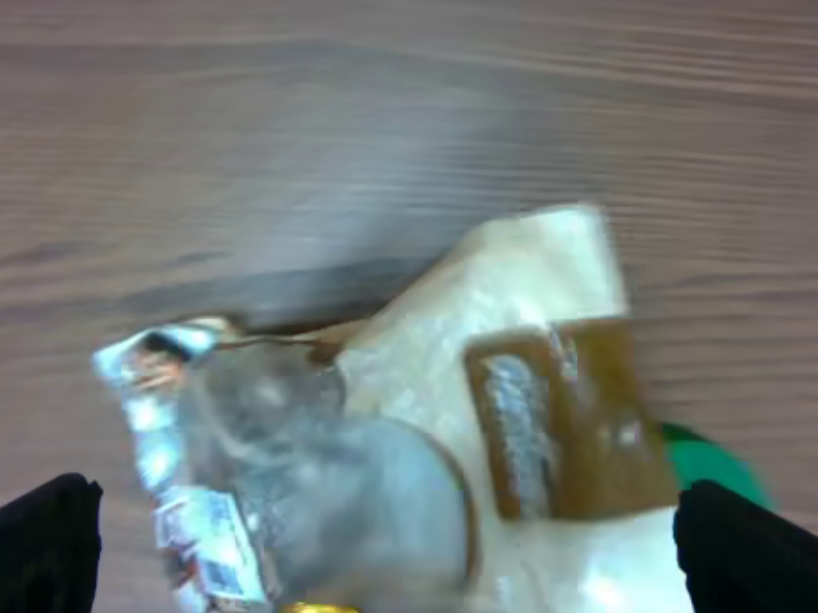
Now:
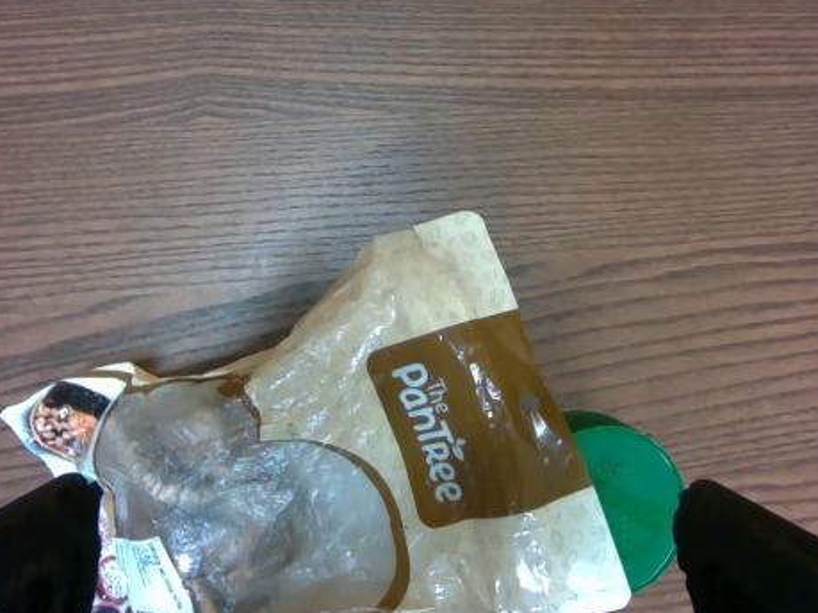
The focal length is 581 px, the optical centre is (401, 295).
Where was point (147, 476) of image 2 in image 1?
[228, 432]
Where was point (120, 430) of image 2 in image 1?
[205, 384]
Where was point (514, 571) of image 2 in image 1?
[587, 577]
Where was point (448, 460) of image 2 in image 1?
[528, 456]
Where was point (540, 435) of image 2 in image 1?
[628, 444]
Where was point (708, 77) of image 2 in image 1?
out of view
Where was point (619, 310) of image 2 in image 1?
[709, 325]
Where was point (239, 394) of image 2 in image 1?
[329, 364]
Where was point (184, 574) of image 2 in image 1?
[252, 532]
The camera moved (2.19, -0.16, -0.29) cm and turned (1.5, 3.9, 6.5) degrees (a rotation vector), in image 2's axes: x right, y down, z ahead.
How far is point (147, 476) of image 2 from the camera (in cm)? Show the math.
Same point in image 1: (228, 432)
Lens distortion: small
Corrected for the turn = (228, 432) rotated by (-1.5, -3.9, -6.5) degrees = (201, 473)
Disparity in x = 201 - 147 = 54 px
Pixels from centre = 201 - 401 = -200 px
Depth = (focal length * move right - pixels from centre * move ahead) / disparity = (581 * 2.19 - (-200) * (-0.29)) / 54 = (1272.39 - 58) / 54 = 1214.39 / 54 = 22.5 cm
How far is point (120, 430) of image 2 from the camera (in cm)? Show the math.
Same point in image 1: (205, 384)
Lens distortion: small
Corrected for the turn = (205, 384) rotated by (-1.5, -3.9, -6.5) degrees = (172, 427)
Disparity in x = 172 - 120 = 52 px
Pixels from centre = 172 - 401 = -229 px
Depth = (focal length * move right - pixels from centre * move ahead) / disparity = (581 * 2.19 - (-229) * (-0.29)) / 52 = (1272.39 - 66.41) / 52 = 1205.98 / 52 = 23.2 cm
